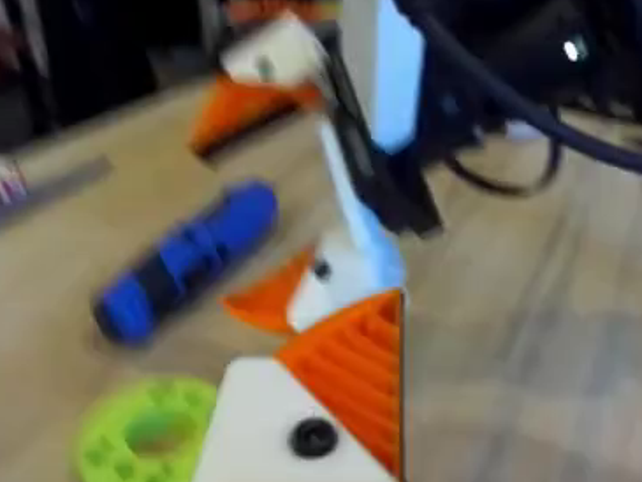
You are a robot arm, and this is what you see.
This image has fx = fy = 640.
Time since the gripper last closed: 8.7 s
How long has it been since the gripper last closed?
8.7 seconds

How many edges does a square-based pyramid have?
It has eight edges.

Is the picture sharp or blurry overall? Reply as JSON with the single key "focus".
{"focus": "blurry"}

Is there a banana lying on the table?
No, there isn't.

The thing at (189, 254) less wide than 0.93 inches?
No

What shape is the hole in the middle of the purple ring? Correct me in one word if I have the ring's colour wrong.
Green

